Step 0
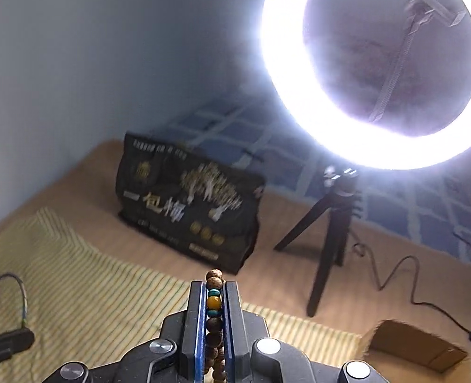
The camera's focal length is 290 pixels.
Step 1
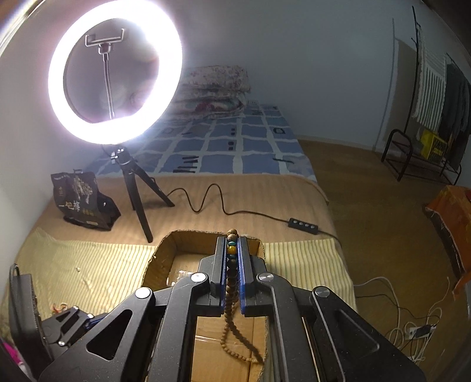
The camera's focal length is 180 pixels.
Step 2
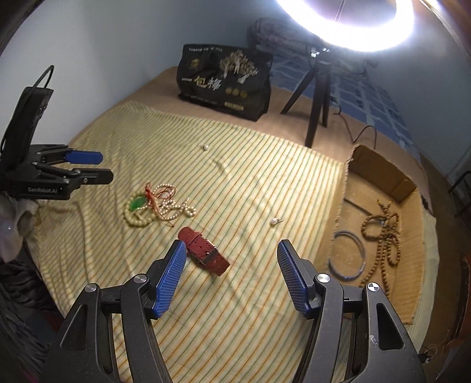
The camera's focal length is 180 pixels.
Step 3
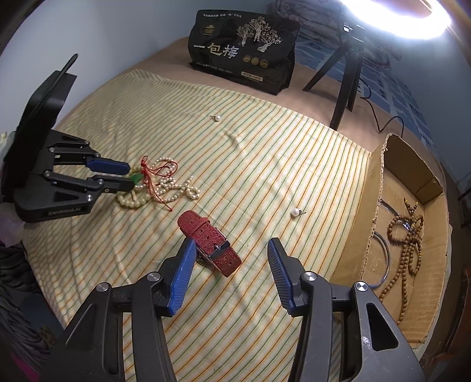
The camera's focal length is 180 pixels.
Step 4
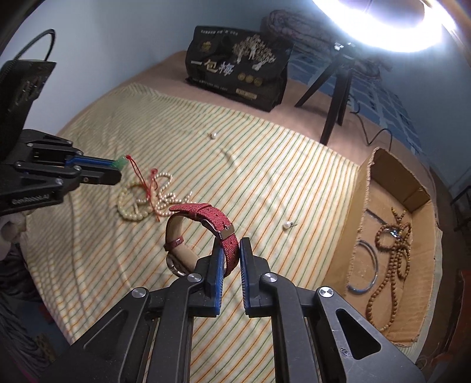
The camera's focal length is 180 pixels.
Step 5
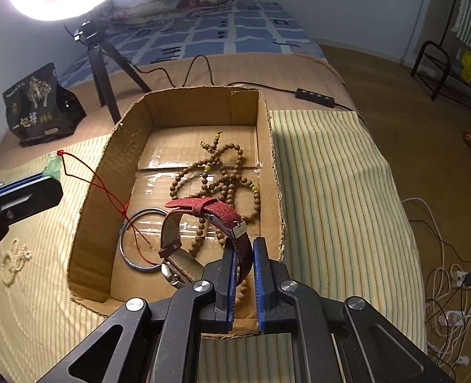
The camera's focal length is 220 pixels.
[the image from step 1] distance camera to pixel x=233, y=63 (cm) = 114.0
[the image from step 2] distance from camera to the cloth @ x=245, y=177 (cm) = 28.0
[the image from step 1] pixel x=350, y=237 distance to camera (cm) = 72.1
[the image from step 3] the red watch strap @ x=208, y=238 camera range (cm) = 12.5
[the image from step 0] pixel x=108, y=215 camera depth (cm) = 48.0
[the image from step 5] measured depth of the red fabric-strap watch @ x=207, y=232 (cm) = 21.4
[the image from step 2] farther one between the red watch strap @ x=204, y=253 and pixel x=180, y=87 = pixel x=180, y=87
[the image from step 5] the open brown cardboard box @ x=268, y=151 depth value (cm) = 21.1
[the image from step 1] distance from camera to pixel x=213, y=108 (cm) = 96.6
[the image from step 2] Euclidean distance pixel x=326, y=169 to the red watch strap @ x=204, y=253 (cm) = 25.6
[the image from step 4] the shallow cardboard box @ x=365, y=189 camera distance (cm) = 17.0
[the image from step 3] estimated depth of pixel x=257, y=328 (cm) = 13.6
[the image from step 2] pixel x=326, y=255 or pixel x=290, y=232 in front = pixel x=326, y=255
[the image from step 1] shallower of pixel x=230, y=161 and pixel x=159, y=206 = pixel x=159, y=206
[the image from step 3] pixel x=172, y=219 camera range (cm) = 18.4
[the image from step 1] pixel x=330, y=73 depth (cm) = 108.9
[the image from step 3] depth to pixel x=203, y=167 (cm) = 21.4
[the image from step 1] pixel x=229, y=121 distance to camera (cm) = 95.1
